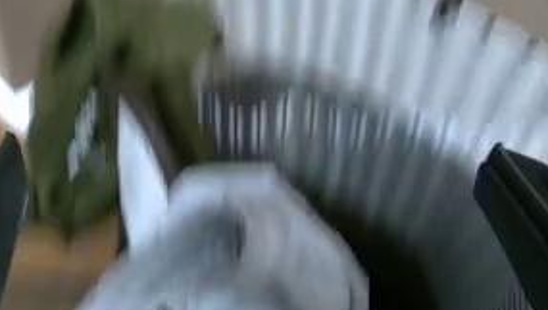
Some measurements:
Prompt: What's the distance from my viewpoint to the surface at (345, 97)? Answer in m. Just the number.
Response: 0.681

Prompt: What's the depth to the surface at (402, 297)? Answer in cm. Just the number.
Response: 71.5

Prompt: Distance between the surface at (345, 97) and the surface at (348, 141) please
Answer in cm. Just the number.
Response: 5.1

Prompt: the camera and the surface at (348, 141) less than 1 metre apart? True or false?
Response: true

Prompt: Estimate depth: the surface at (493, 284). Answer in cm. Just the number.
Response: 58.1

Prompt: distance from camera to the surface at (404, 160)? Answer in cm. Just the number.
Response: 64.9

